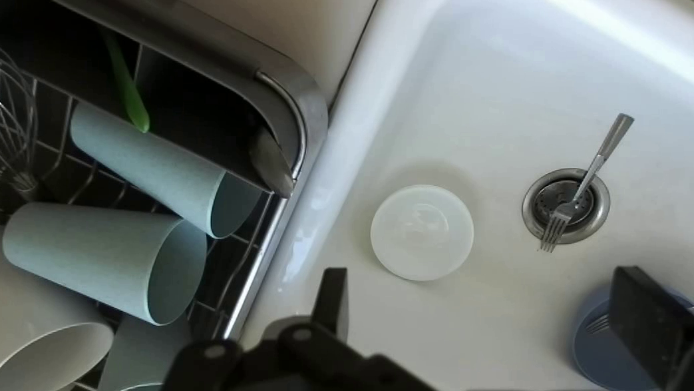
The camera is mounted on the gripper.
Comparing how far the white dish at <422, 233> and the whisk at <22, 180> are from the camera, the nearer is the whisk.
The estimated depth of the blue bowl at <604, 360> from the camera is 69 centimetres.
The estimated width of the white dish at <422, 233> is 14 centimetres.
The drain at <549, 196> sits 66 centimetres from the camera.
